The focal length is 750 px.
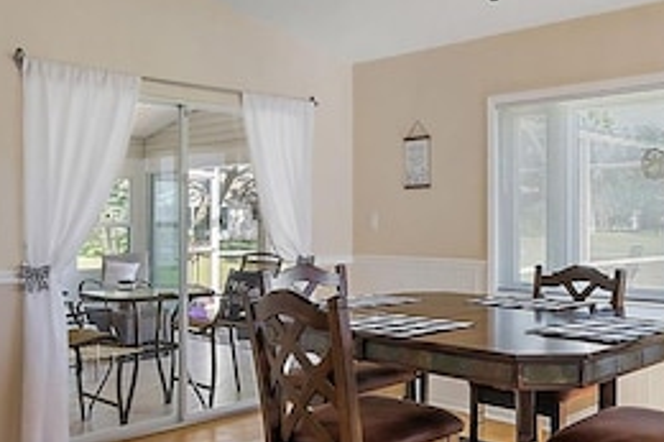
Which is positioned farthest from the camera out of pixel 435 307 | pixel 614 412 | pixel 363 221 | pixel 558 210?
pixel 363 221

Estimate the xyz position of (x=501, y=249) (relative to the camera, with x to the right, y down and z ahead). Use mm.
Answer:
(1037, 168, 4408)

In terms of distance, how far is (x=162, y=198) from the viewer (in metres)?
4.59

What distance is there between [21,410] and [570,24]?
3.43 m

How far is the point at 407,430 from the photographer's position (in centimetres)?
228

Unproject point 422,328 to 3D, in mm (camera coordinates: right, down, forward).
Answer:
(297, 335, 2349)

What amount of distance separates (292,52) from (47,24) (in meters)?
1.49

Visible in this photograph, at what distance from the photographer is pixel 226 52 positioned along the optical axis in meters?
4.71

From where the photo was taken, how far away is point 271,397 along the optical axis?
7.80 ft

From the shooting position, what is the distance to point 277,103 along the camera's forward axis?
4902 mm

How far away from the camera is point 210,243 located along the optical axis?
476cm

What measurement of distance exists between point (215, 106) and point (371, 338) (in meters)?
2.80

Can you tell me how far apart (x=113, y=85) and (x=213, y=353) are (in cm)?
167

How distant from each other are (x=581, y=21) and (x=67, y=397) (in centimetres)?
336

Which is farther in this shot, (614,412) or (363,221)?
(363,221)

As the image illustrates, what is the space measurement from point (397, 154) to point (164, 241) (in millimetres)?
1560

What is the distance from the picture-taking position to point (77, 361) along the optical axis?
171 inches

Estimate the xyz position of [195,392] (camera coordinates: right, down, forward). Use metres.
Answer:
(-0.77, 1.02, 4.77)

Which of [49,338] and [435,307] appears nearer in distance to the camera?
[435,307]

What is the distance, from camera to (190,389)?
15.5 feet

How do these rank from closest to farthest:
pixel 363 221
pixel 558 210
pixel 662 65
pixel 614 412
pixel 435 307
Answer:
1. pixel 614 412
2. pixel 435 307
3. pixel 662 65
4. pixel 558 210
5. pixel 363 221

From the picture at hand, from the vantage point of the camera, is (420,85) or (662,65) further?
(420,85)

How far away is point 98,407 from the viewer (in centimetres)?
446
